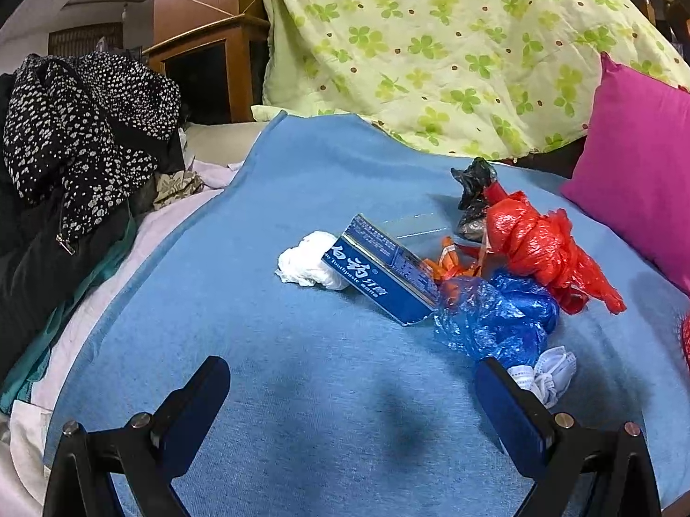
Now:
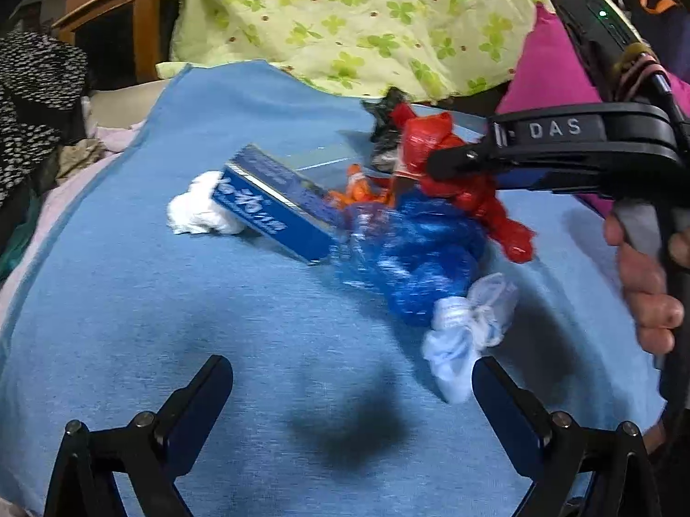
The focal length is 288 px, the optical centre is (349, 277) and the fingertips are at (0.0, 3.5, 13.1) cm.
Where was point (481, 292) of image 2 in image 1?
[544, 361]
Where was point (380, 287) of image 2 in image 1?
[470, 351]
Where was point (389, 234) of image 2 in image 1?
[484, 307]
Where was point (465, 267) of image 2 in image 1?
[538, 340]
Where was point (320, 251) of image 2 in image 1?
[414, 316]
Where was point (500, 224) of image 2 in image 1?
[571, 302]
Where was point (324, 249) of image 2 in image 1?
[418, 314]
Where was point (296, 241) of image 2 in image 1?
[394, 305]
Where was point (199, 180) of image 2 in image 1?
[309, 239]
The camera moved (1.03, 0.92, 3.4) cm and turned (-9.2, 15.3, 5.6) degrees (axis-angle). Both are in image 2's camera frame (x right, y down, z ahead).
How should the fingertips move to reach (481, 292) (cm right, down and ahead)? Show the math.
Same point in image 1: (544, 361)
Lens distortion: too large to triangulate
Depth: about 16.0 cm
Right of the camera: about 7.9 cm
Down from the camera: about 0.9 cm
Offset = (right, down, depth) - fingertips = (7.9, 0.9, 16.0) - (0.0, 3.5, 13.1) = (7.9, -2.6, 2.9) cm
Would closing now pinch that exact spot? no
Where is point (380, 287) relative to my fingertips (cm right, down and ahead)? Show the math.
Same point in image 1: (470, 351)
Lens distortion: small
With the camera's turn undone = (470, 351) rotated by (9.2, -15.3, -5.6) degrees = (389, 292)
Disparity in x = 389 - 380 = 9 px, too small to triangulate
Depth: about 16.9 cm
Right of the camera = (x - centre x) * depth / focal length = (380 - 349) * 16.9 / 288 = 1.8 cm
Down from the camera = (y - centre y) * depth / focal length = (287 - 277) * 16.9 / 288 = 0.6 cm
Offset = (right, down, depth) - fingertips = (1.8, 0.6, 16.9) - (0.0, 3.5, 13.1) = (1.8, -2.9, 3.8) cm
Would closing now pinch that exact spot? no
